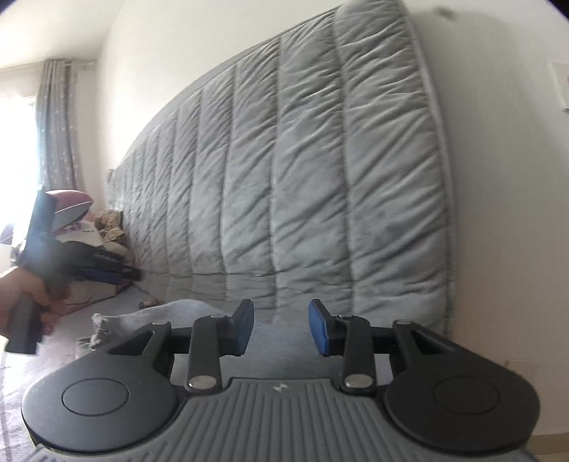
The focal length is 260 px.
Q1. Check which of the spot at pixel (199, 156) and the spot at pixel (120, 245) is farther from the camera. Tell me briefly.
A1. Farther: the spot at pixel (120, 245)

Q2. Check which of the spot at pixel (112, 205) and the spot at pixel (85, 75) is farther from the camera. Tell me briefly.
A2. Farther: the spot at pixel (85, 75)

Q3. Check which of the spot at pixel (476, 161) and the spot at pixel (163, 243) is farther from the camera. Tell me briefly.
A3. Farther: the spot at pixel (163, 243)

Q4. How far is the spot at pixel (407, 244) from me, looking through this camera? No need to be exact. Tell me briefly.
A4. Roughly 11 in.

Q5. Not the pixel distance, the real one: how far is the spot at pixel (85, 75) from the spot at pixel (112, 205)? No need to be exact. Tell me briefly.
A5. 76 in or so.

